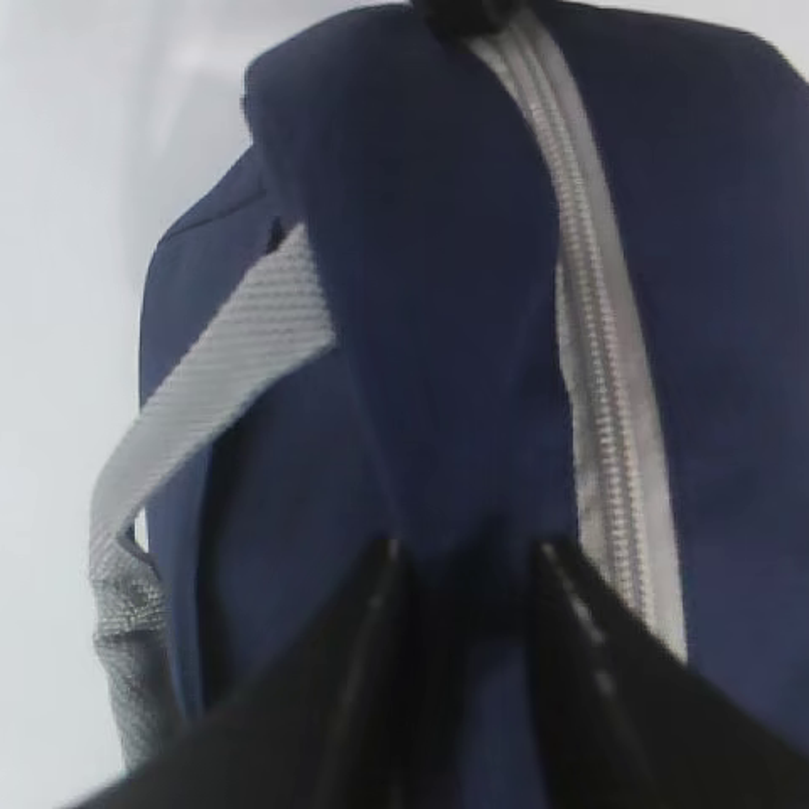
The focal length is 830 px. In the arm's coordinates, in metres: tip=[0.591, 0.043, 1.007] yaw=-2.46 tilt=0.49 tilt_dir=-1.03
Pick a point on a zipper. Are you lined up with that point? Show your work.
Zipper: at (590, 337)
Going straight down, the gripper lands at: (471, 595)
Error right in the picture ≈ 0.017 m
Error up in the picture ≈ 0.038 m
Picture right, in the arm's axes = (cos(yaw), sin(yaw)) = (cos(-2.46), sin(-2.46)) = (-0.777, -0.630)
Picture up, in the arm's axes = (-sin(yaw), cos(yaw)) = (0.630, -0.777)
Move = error right × picture right + error up × picture up = 0.017 × (-0.777, -0.630) + 0.038 × (0.630, -0.777) = (0.011, -0.040) m
New position = tip + move = (0.591, 0.043) + (0.011, -0.040) = (0.602, 0.003) m
Length of the move = √(0.011² + (-0.040)²) = 0.041 m
Lined up (within 0.02 m)? 0.041 ≥ 0.02, so no
